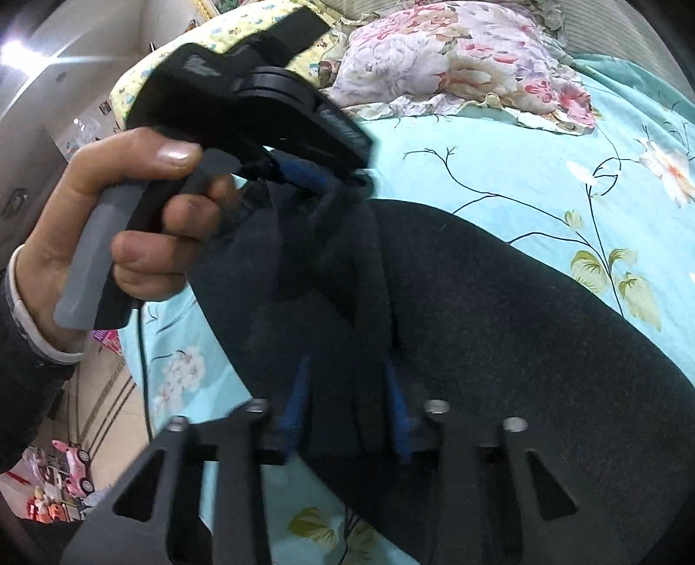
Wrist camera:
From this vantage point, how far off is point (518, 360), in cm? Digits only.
9.9

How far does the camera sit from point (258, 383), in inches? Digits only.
6.3

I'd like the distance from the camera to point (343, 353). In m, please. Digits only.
0.144

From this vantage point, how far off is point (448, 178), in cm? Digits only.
21.2

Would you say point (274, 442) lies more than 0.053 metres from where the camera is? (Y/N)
Y

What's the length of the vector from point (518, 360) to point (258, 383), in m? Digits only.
0.150

